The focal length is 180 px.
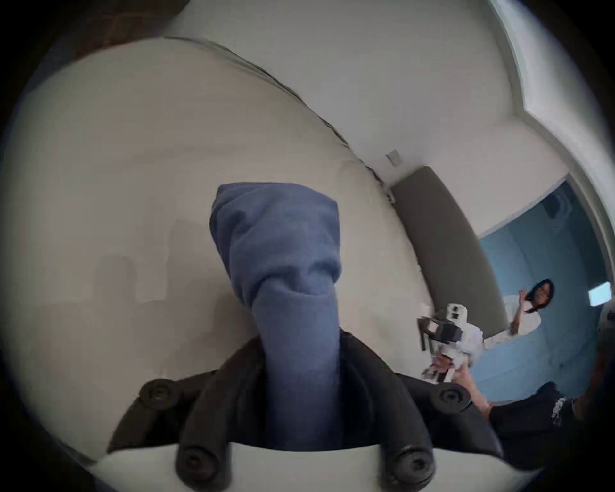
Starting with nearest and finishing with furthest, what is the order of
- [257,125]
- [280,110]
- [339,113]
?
[257,125]
[280,110]
[339,113]

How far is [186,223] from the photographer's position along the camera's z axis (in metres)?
0.18

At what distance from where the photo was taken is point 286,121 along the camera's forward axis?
1.826 feet

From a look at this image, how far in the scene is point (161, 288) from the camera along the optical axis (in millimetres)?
137

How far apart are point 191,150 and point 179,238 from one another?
6.06 inches

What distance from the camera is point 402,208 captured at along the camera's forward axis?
1.45 meters

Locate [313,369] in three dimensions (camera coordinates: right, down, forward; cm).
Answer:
(0.2, 5.4, 6.9)

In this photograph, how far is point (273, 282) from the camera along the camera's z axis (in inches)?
3.23

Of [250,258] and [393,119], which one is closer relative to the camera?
[250,258]

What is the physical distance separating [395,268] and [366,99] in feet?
3.78

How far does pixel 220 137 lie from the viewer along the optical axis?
27.8cm

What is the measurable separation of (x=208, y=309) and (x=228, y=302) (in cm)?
2.5

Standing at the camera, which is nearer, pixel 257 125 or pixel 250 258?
pixel 250 258

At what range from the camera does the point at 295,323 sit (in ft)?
0.25

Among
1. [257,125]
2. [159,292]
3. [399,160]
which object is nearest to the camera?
[159,292]

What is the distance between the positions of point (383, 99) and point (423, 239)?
108.5 cm

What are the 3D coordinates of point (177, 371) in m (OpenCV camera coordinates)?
(-0.119, 0.115, 0.112)

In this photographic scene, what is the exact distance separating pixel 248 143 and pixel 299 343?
1.272 ft

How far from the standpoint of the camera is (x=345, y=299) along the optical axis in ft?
1.10

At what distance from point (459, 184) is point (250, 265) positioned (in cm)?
177.3

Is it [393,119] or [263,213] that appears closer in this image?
[263,213]

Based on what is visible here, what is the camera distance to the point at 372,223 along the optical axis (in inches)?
27.11

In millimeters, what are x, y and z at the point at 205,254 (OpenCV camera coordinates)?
(-116, 9, 187)
